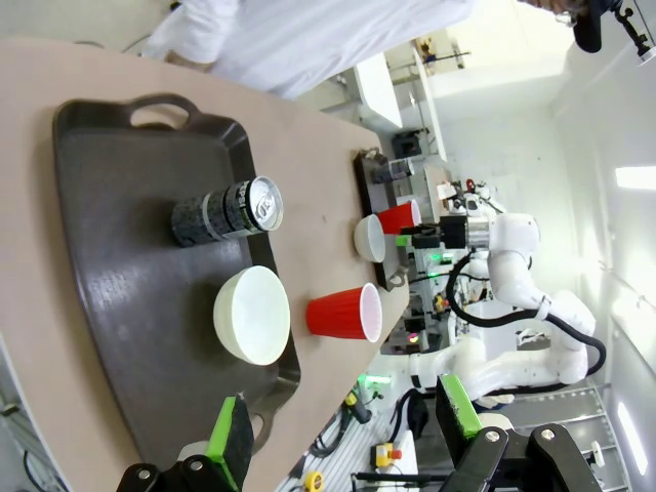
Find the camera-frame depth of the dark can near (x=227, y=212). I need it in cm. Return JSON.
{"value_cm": 33.2}
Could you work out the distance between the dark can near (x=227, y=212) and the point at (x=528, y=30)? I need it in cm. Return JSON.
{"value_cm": 437.6}
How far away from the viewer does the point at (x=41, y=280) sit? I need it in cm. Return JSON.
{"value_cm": 25.1}
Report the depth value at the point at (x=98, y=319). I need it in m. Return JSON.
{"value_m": 0.296}
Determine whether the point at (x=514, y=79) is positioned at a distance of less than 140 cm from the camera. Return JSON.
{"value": false}
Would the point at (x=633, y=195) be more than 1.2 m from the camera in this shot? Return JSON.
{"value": true}
